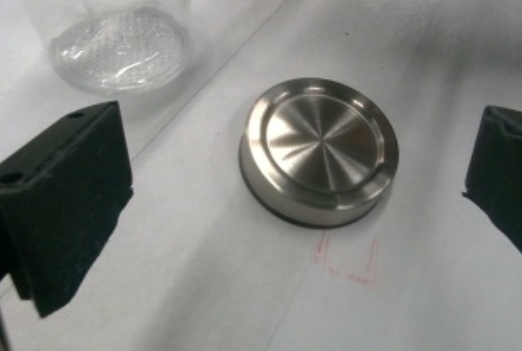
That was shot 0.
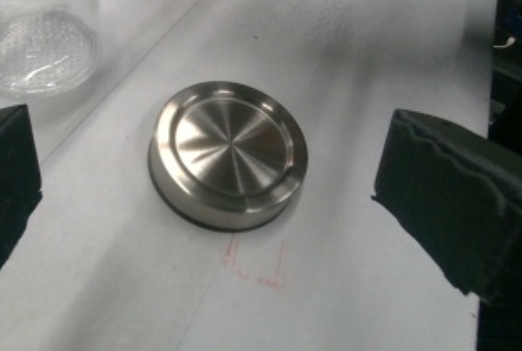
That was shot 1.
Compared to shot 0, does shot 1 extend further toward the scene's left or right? Right
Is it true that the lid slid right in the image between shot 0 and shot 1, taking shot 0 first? No
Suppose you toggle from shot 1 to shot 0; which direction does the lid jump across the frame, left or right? Right
